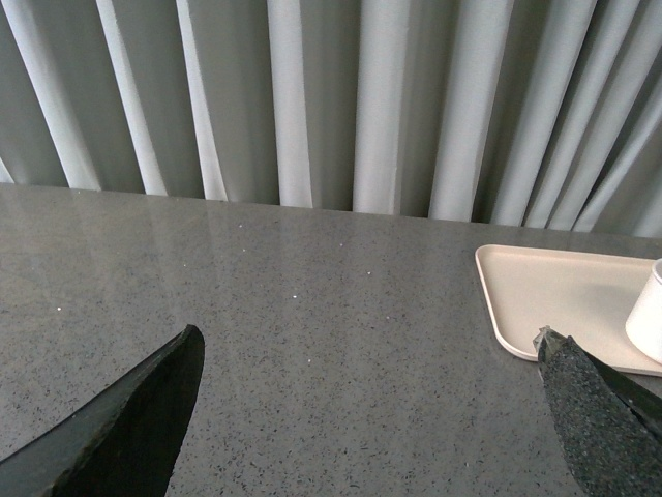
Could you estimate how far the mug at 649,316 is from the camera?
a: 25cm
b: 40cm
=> b: 40cm
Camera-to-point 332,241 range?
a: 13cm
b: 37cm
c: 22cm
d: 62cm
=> d: 62cm
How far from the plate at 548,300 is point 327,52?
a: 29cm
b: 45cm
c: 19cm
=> b: 45cm
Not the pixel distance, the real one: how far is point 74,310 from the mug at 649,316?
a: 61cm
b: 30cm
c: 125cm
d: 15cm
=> a: 61cm
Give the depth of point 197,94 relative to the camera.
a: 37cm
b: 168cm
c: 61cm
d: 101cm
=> c: 61cm
